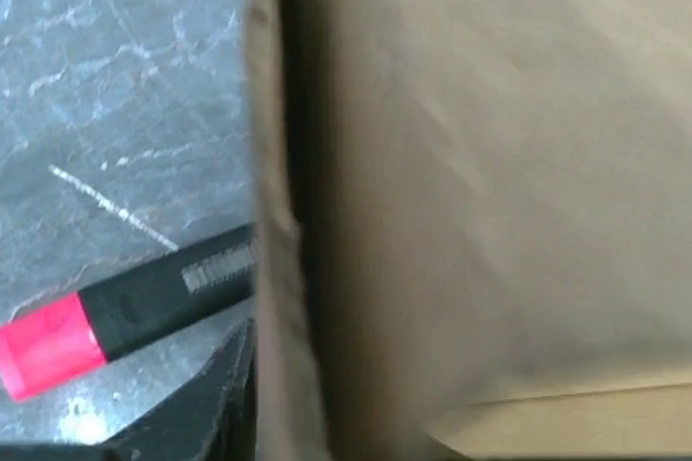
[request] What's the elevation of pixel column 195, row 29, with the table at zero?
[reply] It's 0.0 centimetres up.
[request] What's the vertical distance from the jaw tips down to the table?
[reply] I'd estimate 8.5 centimetres.
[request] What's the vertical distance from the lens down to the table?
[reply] The camera is at 23.4 centimetres.
